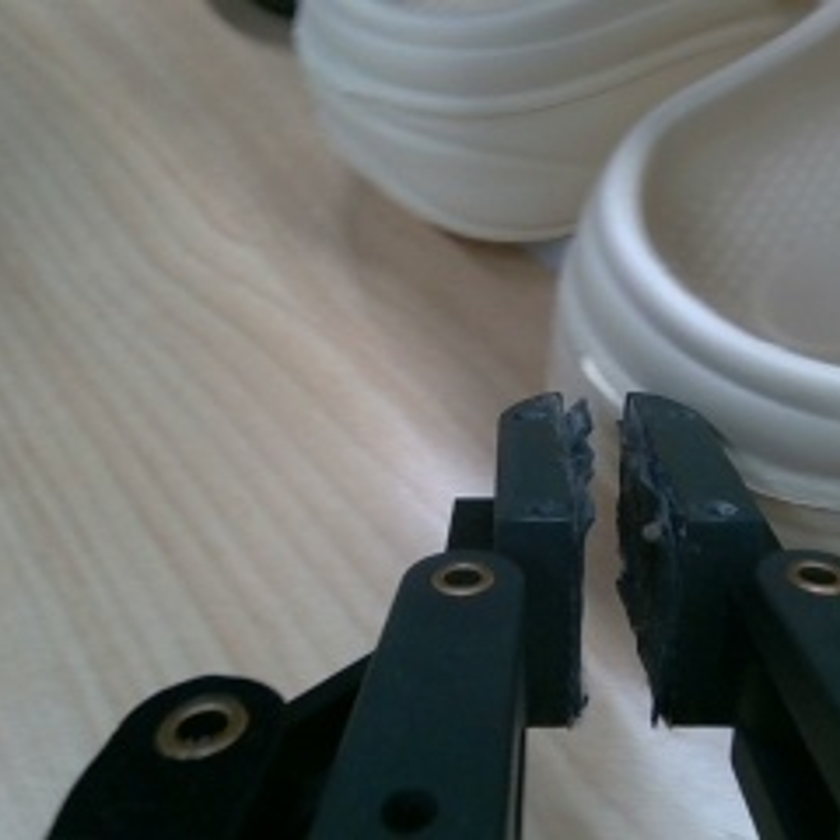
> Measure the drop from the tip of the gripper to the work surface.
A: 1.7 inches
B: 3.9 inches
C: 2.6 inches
A
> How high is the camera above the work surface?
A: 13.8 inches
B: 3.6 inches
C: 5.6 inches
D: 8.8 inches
C
